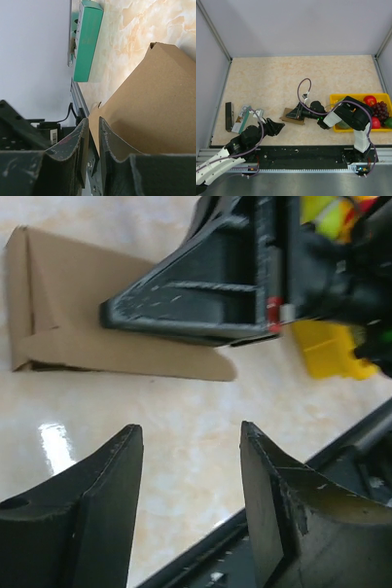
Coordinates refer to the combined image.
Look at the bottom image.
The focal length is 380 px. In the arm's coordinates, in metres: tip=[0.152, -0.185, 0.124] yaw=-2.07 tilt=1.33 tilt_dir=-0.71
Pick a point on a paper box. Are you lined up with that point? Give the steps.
Paper box: at (60, 295)
Where the gripper would land, going straight down: (71, 469)
Gap right in the picture ~ -0.041 m
Gap up in the picture ~ 0.076 m
Picture right, in the arm's axes = (cos(yaw), sin(yaw)) = (cos(-2.07), sin(-2.07)) = (-0.479, -0.878)
Picture up, in the arm's axes = (-sin(yaw), cos(yaw)) = (0.878, -0.479)
Move = gap right * picture right + gap up * picture up = -0.041 * (-0.479, -0.878) + 0.076 * (0.878, -0.479) = (0.086, 0.000) m
New position = tip + move = (0.152, -0.185) + (0.086, 0.000) = (0.238, -0.185) m
Length of the move = sqrt(0.086**2 + 0.000**2) = 0.086 m
Lined up (within 0.02 m)? 0.086 >= 0.02, so no
